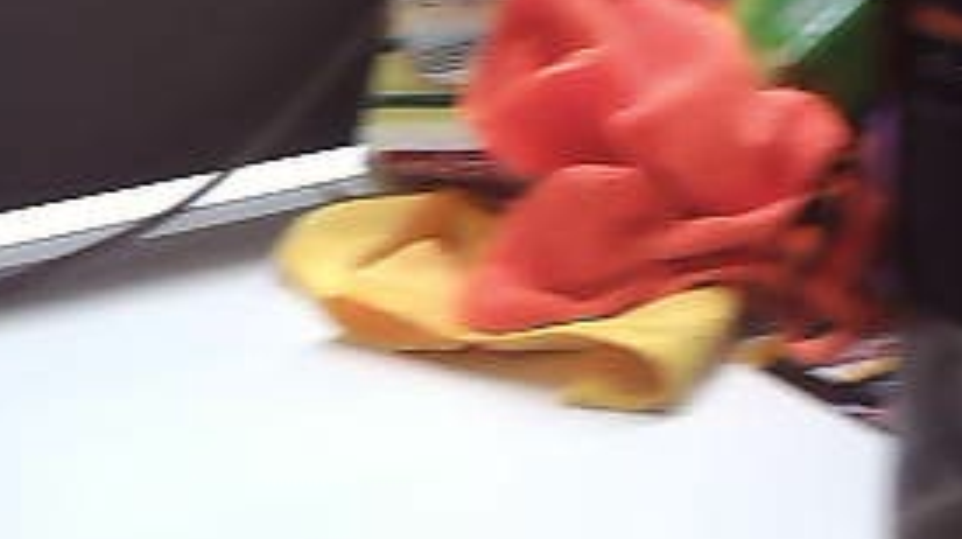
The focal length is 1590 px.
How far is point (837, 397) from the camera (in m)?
0.571
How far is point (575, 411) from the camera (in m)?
0.587
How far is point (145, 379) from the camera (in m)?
0.662
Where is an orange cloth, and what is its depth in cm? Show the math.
Pixel: (676, 173)
Edges: (485, 136), (845, 155)
Apparent span = √((845 - 485)² + (155 - 136)²) = 361 px
Actual span ≈ 14.4 cm
Depth = focal length · actual span / apparent span = 1590 · 14.4 / 361 = 63.4 cm
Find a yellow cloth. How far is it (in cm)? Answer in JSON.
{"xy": [383, 264], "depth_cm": 70.7}
